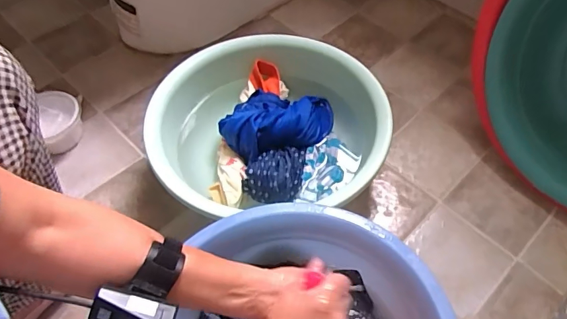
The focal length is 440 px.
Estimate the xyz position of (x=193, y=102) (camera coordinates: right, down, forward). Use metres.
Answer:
(-0.158, -0.100, 0.798)

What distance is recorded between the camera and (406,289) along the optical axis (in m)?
0.53

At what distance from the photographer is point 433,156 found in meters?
0.81

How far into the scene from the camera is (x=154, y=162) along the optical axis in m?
0.66

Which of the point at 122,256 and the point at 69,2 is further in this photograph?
the point at 69,2

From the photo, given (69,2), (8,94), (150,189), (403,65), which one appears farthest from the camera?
(69,2)

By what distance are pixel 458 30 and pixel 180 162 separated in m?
0.70

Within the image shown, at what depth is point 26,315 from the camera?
645 millimetres

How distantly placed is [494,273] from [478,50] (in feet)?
1.36

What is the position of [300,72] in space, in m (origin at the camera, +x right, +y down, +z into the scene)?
(0.033, -0.162, 0.841)

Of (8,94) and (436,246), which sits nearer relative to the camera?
(8,94)

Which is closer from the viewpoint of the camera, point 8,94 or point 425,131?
point 8,94

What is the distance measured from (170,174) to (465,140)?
0.54 m

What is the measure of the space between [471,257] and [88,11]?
99.8 cm

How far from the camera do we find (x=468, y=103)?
0.87 m

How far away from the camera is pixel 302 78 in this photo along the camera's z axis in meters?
0.84

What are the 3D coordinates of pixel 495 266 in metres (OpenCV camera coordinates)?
(0.337, 0.170, 0.678)

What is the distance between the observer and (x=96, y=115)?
88.2cm

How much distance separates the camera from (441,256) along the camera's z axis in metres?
0.70

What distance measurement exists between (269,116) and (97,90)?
43.8cm

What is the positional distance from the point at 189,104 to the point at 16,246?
0.46 meters

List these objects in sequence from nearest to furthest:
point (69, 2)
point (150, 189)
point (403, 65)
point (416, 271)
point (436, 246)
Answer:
point (416, 271) < point (436, 246) < point (150, 189) < point (403, 65) < point (69, 2)

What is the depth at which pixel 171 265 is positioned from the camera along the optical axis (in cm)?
42.4
